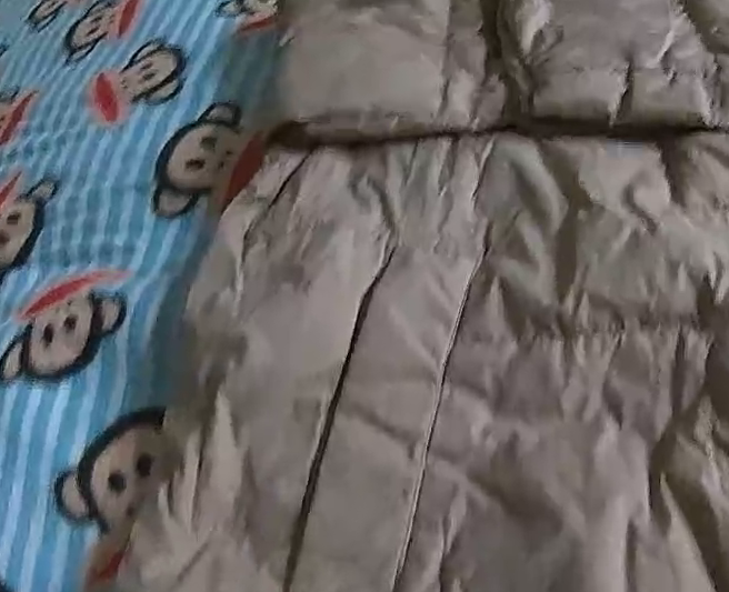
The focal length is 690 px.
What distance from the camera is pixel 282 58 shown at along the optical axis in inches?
13.84

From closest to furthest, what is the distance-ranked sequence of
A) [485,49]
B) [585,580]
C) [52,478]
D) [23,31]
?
[585,580], [52,478], [485,49], [23,31]

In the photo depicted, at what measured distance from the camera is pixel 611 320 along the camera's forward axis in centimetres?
24.1

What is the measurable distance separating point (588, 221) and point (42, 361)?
0.857 ft

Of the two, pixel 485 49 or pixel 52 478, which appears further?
pixel 485 49

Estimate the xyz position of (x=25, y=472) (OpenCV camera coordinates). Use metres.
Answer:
(-0.159, 0.069, 0.283)

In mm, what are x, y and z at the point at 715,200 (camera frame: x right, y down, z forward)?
(147, -48, 270)

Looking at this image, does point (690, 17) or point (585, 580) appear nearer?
point (585, 580)

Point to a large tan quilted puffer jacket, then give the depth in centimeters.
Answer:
(666, 381), 22.7 centimeters

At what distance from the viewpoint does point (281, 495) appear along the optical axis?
0.775ft

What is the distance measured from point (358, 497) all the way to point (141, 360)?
0.135m

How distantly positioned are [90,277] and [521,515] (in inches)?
10.17

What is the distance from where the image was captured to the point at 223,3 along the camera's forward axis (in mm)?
471

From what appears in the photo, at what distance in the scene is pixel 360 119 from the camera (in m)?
0.320

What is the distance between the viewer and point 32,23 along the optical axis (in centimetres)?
53.6

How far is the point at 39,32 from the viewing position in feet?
1.708

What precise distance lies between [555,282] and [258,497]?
13.6cm

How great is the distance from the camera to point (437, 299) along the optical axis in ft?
0.872
